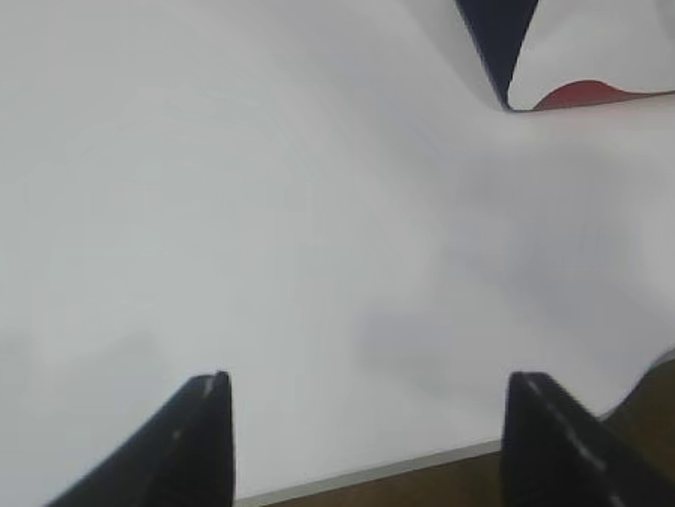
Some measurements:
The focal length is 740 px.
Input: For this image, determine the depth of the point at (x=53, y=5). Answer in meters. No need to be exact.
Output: 0.43 m
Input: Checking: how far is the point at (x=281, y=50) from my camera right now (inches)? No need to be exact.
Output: 17 in
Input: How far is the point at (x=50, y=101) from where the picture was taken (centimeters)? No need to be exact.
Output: 39 cm
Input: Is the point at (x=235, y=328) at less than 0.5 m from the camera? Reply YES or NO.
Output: YES
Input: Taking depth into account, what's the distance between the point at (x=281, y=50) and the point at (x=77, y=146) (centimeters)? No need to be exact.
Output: 13 cm
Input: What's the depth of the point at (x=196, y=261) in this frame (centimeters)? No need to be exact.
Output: 34 cm
